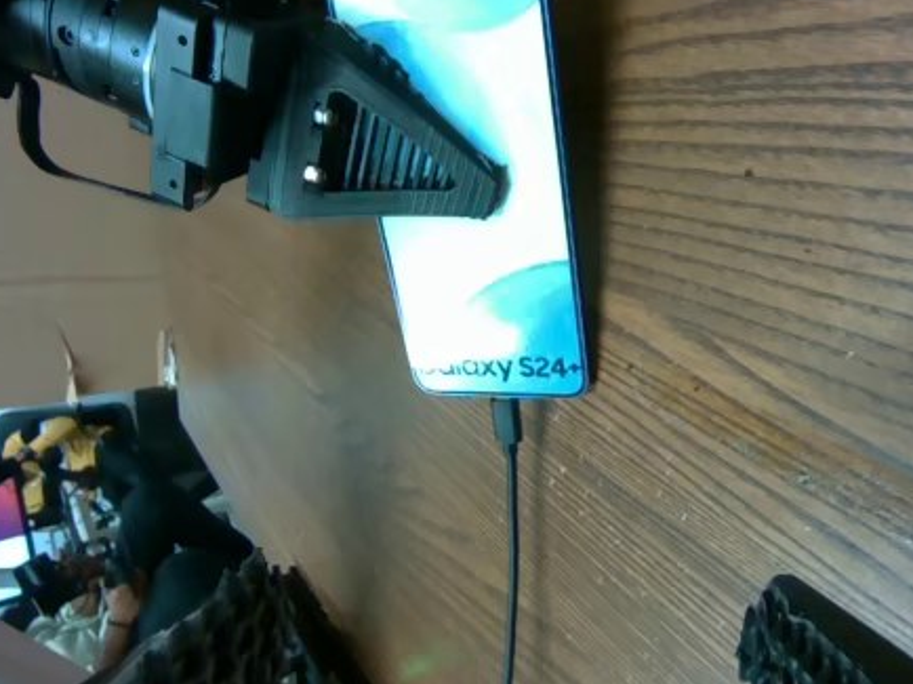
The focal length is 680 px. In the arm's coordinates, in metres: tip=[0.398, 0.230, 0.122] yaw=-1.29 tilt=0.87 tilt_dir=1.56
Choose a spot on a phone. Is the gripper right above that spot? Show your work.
Phone: pixel (484, 276)
Where the gripper would land: (910, 420)
Gap right in the image ~ -0.143 m
Gap up in the image ~ 0.030 m
Image right, in the arm's axes = (cos(yaw), sin(yaw)) = (cos(-1.29), sin(-1.29)) = (0.277, -0.961)
Image up, in the arm's axes = (-sin(yaw), cos(yaw)) = (0.961, 0.277)
Move = gap right * image right + gap up * image up = -0.143 * (0.277, -0.961) + 0.030 * (0.961, 0.277) = (-0.011, 0.146) m
Goal = tip + move = (0.398, 0.230) + (-0.011, 0.146) = (0.387, 0.376) m
Length of the move = sqrt((-0.011)**2 + 0.146**2) = 0.146 m
Lined up (within 0.02 m)? 0.146 >= 0.02, so no
